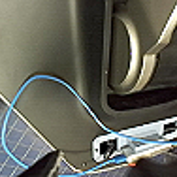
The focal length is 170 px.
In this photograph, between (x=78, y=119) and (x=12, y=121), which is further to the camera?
(x=12, y=121)

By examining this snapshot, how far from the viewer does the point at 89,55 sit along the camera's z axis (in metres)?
0.26

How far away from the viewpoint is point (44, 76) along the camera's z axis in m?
0.24

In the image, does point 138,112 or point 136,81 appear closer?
point 136,81

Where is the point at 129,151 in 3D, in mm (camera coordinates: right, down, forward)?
(79, 123, 327)

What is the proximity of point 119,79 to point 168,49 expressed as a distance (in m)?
0.07

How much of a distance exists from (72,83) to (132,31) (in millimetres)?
119

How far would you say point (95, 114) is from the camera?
29.9cm

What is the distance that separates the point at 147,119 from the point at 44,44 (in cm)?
25.4

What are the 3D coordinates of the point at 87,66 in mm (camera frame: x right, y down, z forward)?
(-2, -34, 265)

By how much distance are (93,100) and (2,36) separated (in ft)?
0.54

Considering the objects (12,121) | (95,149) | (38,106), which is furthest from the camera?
(12,121)

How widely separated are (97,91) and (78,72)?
43 millimetres

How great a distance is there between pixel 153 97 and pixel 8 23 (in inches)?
11.25

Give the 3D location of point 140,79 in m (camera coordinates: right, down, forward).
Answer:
(0.067, -0.011, 0.220)

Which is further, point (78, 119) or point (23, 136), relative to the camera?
point (23, 136)

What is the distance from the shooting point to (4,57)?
22.6cm

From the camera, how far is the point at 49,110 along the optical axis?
269 millimetres

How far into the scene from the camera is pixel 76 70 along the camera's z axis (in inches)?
10.53

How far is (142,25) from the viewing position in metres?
0.20

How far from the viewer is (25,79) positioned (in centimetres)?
24.2

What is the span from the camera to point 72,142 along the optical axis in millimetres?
299

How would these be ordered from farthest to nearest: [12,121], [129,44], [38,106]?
[12,121], [38,106], [129,44]
